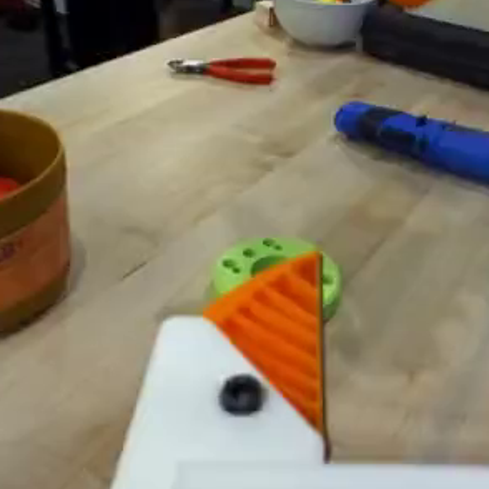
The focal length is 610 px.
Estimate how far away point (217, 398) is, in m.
0.133
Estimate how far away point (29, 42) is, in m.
3.356
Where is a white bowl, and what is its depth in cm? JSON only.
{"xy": [321, 7], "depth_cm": 80.4}
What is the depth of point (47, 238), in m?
0.370
